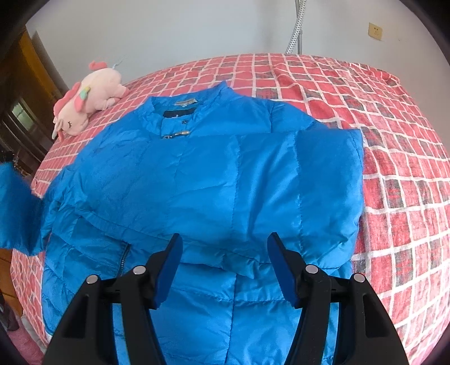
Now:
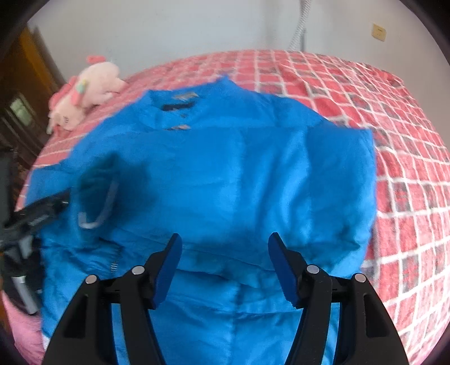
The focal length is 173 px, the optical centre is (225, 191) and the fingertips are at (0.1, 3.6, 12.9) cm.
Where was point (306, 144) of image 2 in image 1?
[296, 147]
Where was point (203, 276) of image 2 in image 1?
[204, 268]
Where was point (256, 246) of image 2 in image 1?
[252, 241]
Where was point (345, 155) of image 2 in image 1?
[334, 155]
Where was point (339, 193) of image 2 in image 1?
[328, 191]
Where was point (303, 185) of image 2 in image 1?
[294, 184]
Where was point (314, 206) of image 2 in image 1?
[304, 203]
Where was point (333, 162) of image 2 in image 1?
[323, 162]
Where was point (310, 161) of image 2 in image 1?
[300, 162]
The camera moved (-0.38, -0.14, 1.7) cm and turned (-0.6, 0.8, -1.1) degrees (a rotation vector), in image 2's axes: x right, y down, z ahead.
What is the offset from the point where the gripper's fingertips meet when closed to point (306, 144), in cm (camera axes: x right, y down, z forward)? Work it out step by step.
In image 1: (296, 147)
Lens distortion: too large to triangulate
Depth ≈ 15.1 cm
Right of the camera ≈ 7.9 cm
Down from the camera ≈ -4.5 cm
From the fingertips = (right, down, depth) - fingertips = (7.9, -4.5, 15.1) - (0.1, 3.6, 12.9) = (7.8, -8.1, 2.2) cm
Between the fingers? no
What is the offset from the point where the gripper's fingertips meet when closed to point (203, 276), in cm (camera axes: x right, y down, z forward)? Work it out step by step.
In image 1: (204, 268)
Lens distortion: too large to triangulate
Depth ≈ 11.9 cm
Right of the camera ≈ -1.7 cm
Down from the camera ≈ 6.5 cm
From the fingertips = (right, down, depth) - fingertips = (-1.7, 6.5, 11.9) - (0.1, 3.6, 12.9) = (-1.8, 2.9, -1.0) cm
Between the fingers? no
